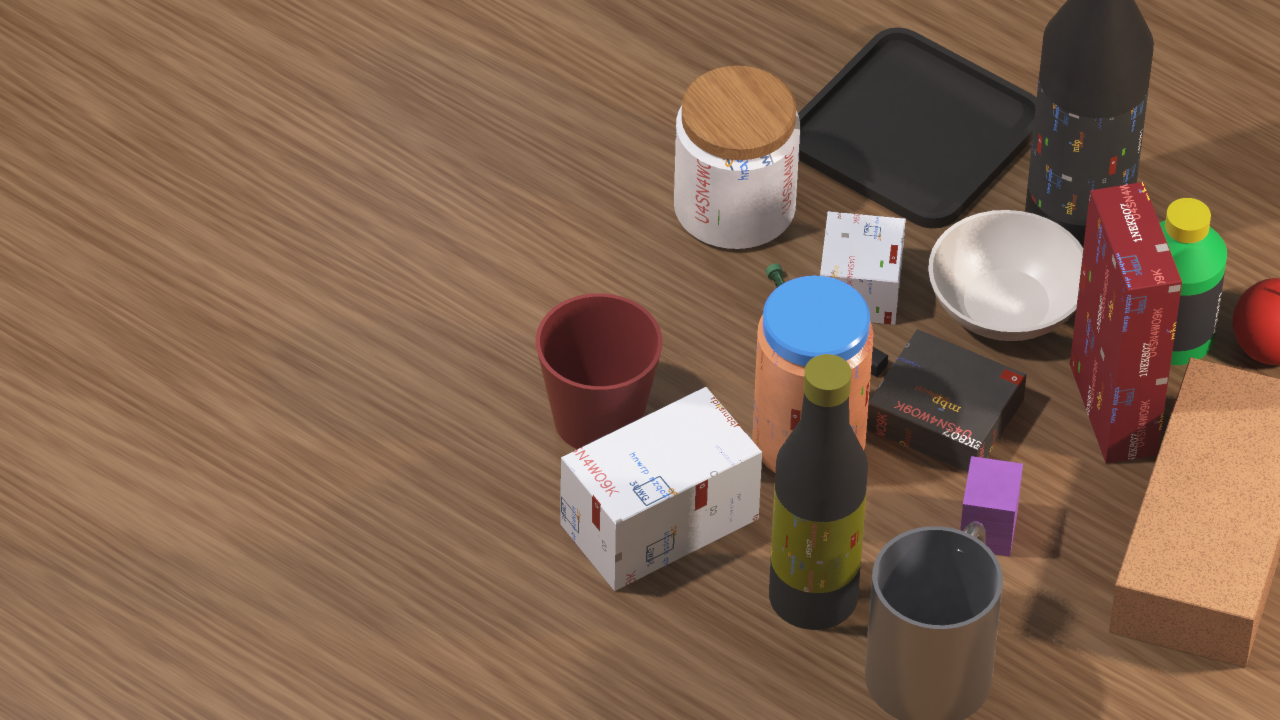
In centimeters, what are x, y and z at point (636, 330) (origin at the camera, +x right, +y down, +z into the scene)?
(-0.2, -2.0, 368.8)

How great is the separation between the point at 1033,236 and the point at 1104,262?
196 millimetres

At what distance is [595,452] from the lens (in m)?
3.605

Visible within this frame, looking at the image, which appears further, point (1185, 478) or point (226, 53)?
point (226, 53)

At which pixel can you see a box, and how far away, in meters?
[866,259], 3.756 meters

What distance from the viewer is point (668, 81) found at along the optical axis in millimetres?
3927

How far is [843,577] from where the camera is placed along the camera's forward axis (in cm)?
356.9

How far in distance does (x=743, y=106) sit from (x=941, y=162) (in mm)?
185

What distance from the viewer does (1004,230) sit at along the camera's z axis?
149.84 inches

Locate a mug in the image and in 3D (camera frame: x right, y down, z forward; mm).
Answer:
(933, 623), at (196, 176, 3601)

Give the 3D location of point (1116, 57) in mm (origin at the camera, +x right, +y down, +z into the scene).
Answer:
(324, -205, 3670)

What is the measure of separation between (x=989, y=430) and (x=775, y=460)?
0.148 m

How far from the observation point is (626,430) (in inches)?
142.45

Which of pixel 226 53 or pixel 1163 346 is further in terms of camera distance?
pixel 226 53

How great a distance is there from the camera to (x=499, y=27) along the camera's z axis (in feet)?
12.989

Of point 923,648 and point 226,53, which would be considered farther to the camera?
point 226,53

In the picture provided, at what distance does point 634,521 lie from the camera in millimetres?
3577

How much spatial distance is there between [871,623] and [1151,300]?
0.287 meters

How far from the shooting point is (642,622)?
11.829 feet
